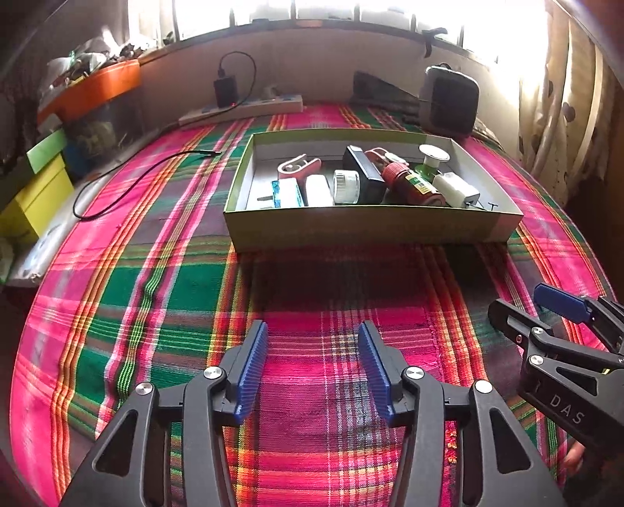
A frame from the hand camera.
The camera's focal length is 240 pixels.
[request] Please give distance of the white jar @ (346, 186) from the spot at pixel (436, 96). (Unit: cm) Leave out the unit.
[reply] 31.9
[request] Need depth of the white plug block @ (454, 189) from the camera. (Unit: cm) Leave out the unit.
[reply] 18.5
[request] Guess how far the pink clip @ (298, 167) is from the lens. (Unit: cm) Leave out the unit.
[reply] 21.2
[request] How far apart are the pink clip @ (298, 167) and the white plug block @ (454, 189) in real space, point to point (cm)? Leave out the unit.
[reply] 14.8
[request] Depth reading at the black oblong case @ (365, 176) (cm)? Leave out the unit.
[reply] 17.8
[request] Guess how far the blue packet @ (287, 193) is from the lens. (Unit: cm) Leave out the unit.
[reply] 17.8
[request] What is the true 3D distance from the spot at pixel (257, 416) to the black oblong case @ (365, 176) (cm)? Leave out the unit.
[reply] 17.8
[request] Depth estimate for the white jar @ (346, 186), please. (Unit: cm) Leave out the unit.
[reply] 17.7
